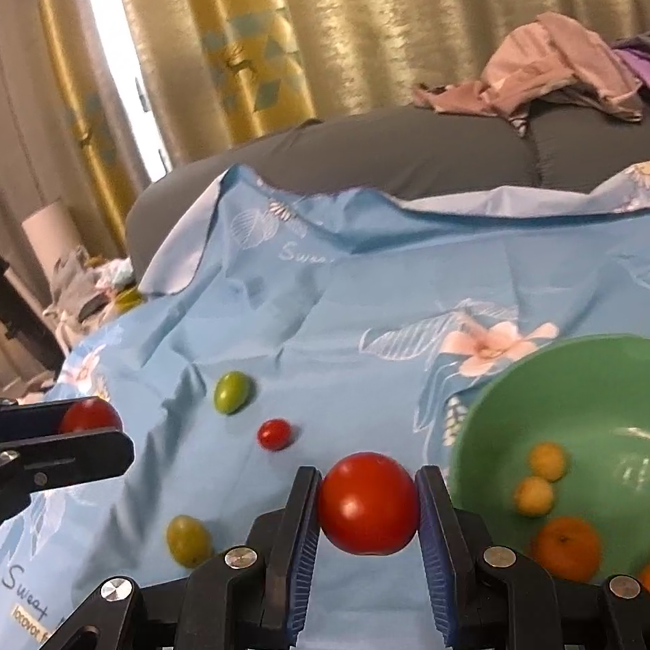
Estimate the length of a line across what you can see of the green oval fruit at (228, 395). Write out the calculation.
True span ≈ 4.6 cm
Edges: (215, 409), (248, 376)
Apparent span = sqrt((248 - 215)^2 + (409 - 376)^2) = 47 px
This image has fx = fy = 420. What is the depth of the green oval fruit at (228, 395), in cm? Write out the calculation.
Distance from the camera = focal length * true span / apparent span = 420 * 4.6 / 47 = 41.1 cm
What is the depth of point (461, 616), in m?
0.07
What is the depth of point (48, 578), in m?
0.27
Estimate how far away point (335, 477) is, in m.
0.11
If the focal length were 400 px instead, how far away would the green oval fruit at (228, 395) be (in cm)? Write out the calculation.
Distance from the camera = focal length * true span / apparent span = 400 * 4.6 / 47 = 39.1 cm
